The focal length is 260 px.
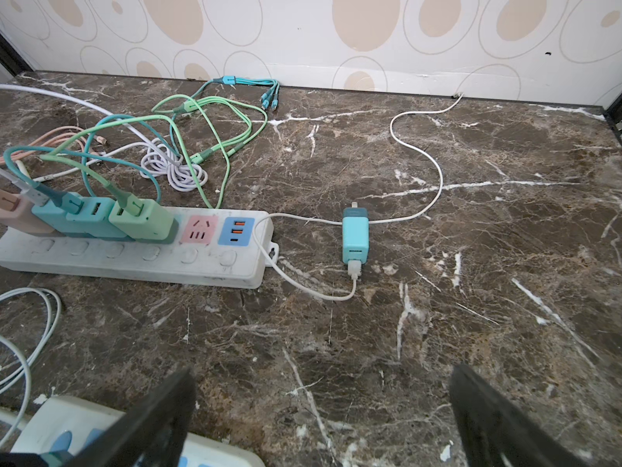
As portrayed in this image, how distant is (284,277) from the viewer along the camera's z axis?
0.905ft

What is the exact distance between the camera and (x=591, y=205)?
29.5 centimetres

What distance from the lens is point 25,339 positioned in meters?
0.277

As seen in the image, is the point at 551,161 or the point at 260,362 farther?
the point at 551,161

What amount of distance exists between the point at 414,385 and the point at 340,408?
66mm

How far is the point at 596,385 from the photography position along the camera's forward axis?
20.8cm

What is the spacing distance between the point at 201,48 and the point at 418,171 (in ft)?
1.530

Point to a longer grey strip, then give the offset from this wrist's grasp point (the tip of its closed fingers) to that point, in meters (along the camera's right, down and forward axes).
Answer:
(131,258), offset (-0.189, -0.025, 0.185)

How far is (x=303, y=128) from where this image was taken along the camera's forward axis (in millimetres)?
414

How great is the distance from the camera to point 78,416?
8.30 inches

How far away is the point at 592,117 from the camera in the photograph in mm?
372

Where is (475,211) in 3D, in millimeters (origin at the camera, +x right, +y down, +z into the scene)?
(199, -25, 306)

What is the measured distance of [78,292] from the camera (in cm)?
29.9

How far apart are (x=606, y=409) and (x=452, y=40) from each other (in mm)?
463

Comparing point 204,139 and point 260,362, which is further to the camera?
point 204,139

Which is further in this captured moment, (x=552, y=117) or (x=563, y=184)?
(x=552, y=117)

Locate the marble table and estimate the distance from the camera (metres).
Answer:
[514, 242], 0.280 metres

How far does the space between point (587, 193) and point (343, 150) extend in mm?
309

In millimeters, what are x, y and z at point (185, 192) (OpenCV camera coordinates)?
(-171, -52, 365)
